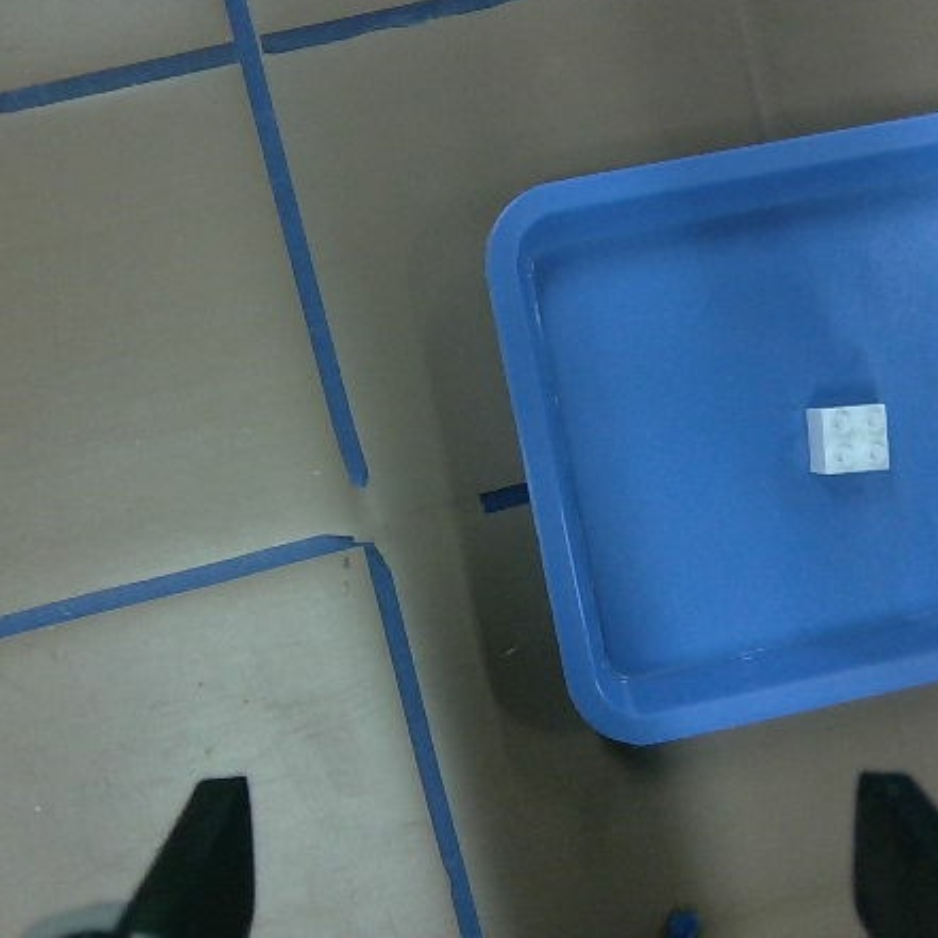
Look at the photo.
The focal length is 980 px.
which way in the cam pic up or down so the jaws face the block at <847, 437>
up
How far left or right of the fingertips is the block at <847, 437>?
164 mm right
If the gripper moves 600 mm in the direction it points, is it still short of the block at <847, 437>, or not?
no
